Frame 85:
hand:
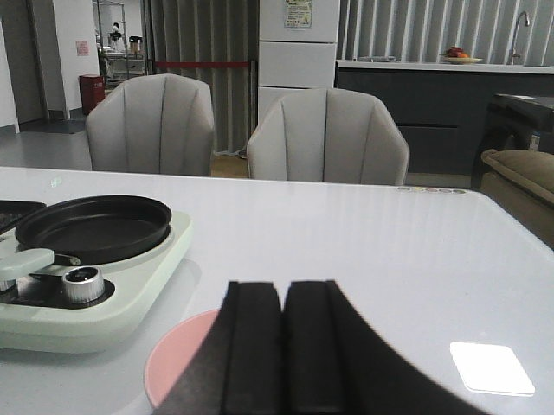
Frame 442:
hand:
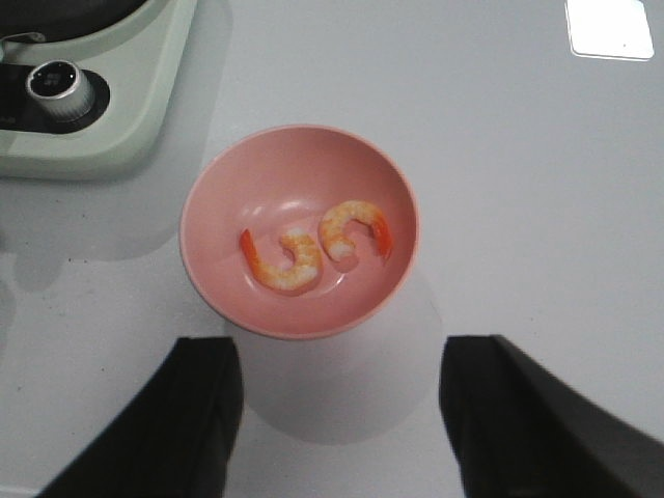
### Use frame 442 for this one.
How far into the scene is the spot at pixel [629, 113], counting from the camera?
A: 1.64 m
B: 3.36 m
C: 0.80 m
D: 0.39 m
D

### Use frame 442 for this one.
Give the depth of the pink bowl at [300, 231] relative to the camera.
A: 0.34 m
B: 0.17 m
A

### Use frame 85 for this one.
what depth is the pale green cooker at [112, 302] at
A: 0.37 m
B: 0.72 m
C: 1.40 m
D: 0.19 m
A

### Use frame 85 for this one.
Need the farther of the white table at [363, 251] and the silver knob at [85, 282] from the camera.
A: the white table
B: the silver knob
A

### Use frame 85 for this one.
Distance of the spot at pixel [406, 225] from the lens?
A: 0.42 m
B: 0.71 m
B

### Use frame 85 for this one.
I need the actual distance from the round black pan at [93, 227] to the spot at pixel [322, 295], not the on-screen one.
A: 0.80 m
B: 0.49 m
B

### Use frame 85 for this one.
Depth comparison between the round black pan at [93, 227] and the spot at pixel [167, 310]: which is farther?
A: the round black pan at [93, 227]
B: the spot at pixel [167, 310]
A

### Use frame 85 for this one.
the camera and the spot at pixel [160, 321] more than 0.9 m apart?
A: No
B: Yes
A

